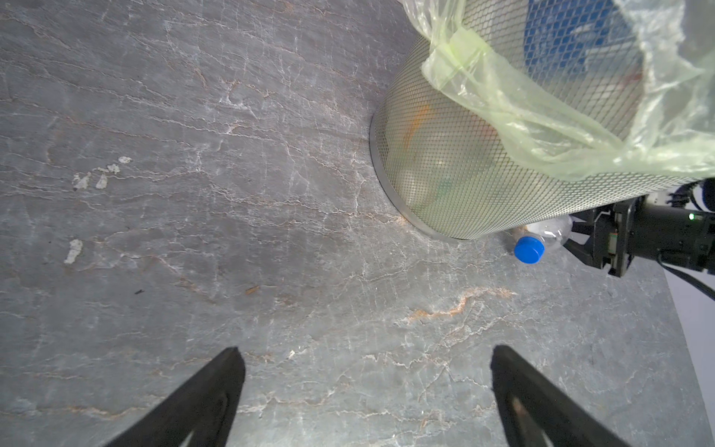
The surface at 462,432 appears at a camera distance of 0.245 meters.
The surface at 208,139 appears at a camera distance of 0.225 meters.
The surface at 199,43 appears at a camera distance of 0.249 meters.
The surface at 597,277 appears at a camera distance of 0.434 meters.
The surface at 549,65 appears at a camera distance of 0.133 meters.
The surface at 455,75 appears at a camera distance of 0.153 meters.
